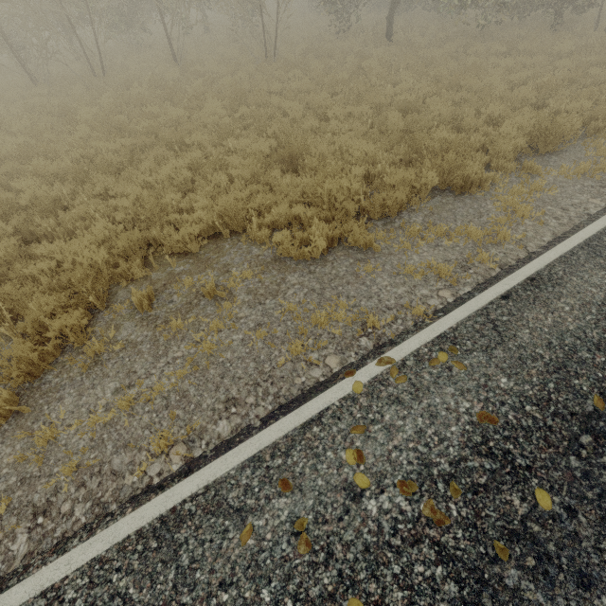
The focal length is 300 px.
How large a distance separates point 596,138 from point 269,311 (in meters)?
9.11

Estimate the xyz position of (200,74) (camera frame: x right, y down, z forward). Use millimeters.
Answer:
(-4689, -10436, 13828)

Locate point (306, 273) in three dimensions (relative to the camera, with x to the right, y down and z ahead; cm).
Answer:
(5, -49, 495)

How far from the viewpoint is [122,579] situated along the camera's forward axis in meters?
2.45

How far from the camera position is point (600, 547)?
7.55ft

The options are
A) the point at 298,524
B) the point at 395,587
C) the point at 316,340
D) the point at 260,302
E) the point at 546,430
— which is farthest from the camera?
the point at 260,302

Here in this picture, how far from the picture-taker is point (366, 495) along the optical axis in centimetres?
267

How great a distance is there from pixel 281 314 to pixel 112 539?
9.57ft

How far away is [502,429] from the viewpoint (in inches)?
116

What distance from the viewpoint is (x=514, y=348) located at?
3533mm

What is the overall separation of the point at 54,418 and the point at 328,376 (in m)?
3.29

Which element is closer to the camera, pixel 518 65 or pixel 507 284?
pixel 507 284

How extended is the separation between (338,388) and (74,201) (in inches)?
303

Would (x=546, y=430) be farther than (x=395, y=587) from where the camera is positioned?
Yes

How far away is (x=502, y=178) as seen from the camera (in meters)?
6.28

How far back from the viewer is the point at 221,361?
396cm

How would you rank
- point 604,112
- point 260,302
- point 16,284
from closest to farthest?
point 260,302, point 16,284, point 604,112

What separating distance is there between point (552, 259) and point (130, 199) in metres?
7.73

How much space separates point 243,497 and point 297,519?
527 millimetres

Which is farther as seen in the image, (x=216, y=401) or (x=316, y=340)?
(x=316, y=340)

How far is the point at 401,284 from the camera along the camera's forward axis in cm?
462

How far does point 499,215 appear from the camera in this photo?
5598 millimetres

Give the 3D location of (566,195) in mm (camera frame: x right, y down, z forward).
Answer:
(5099, -2078, 5859)
